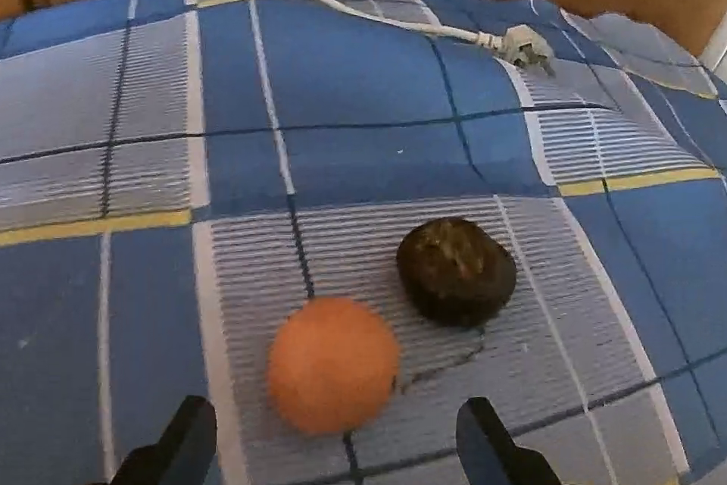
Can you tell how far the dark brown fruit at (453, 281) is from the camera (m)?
Approx. 0.156 m.
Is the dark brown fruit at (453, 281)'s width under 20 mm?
Nope.
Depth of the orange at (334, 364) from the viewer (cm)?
Approx. 12.1 cm.
